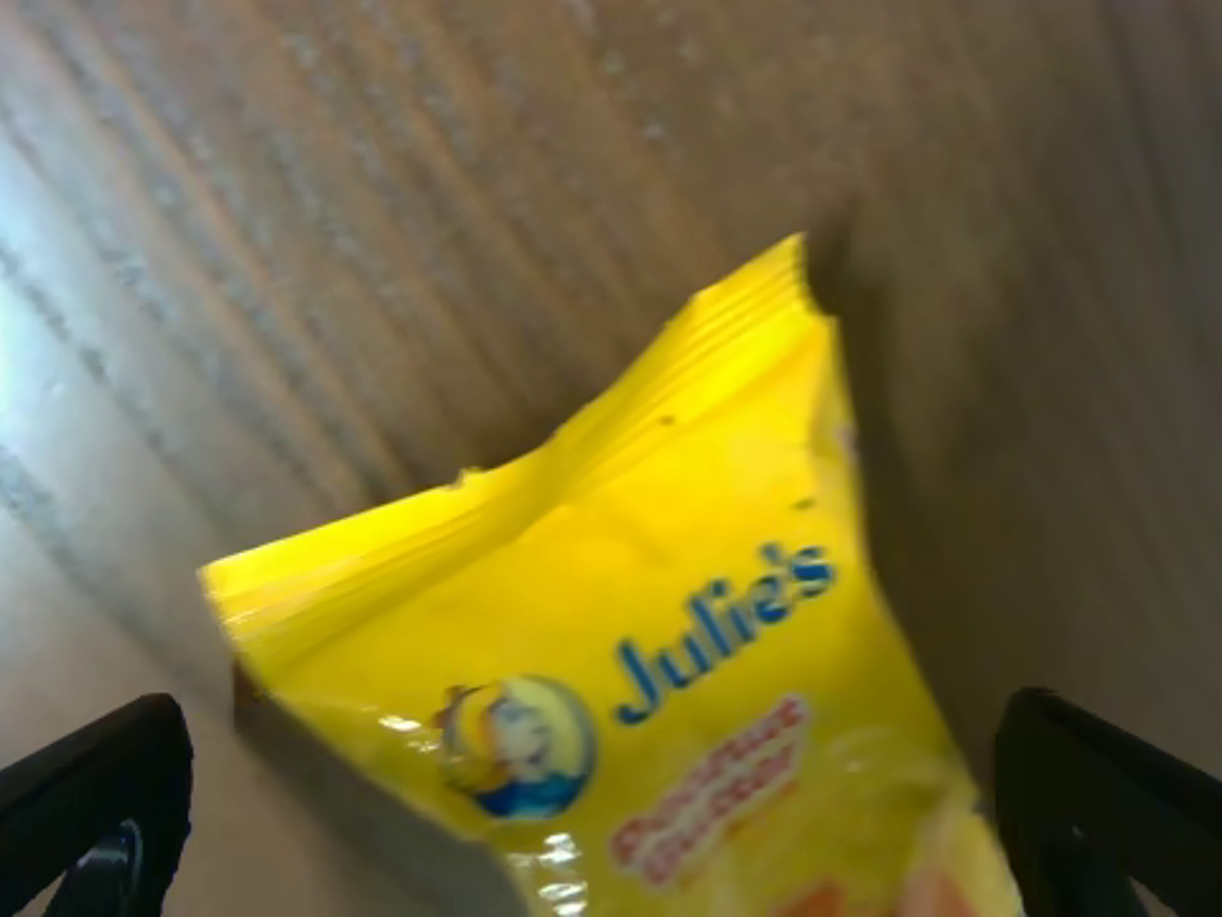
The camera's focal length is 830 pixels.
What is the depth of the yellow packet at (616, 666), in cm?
7.8
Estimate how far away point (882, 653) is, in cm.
8.3
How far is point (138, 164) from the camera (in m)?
0.090
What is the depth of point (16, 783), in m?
0.073
